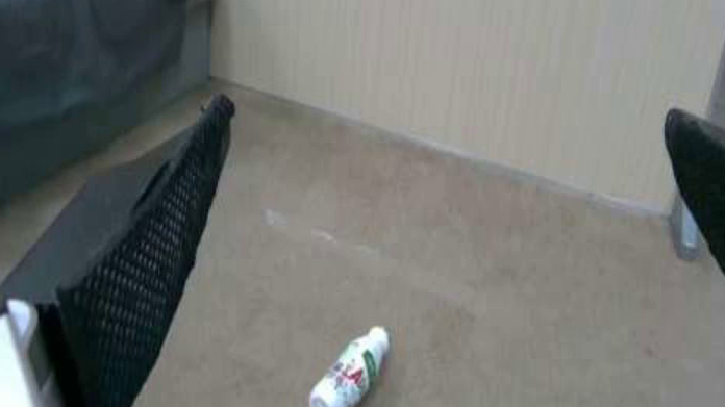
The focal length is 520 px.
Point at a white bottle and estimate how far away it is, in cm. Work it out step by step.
Position in the image: (336, 396)
Edges: (332, 366), (367, 391)
Span in pixels = √((367 − 332)² + (391 − 366)²) = 43 px
Physical span ≈ 5.1 cm
Depth = focal length × physical span / span in pixels = 520 × 5.1 / 43 = 61.7 cm
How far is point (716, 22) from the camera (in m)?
1.073
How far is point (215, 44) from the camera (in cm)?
136.8
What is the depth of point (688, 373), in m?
0.803
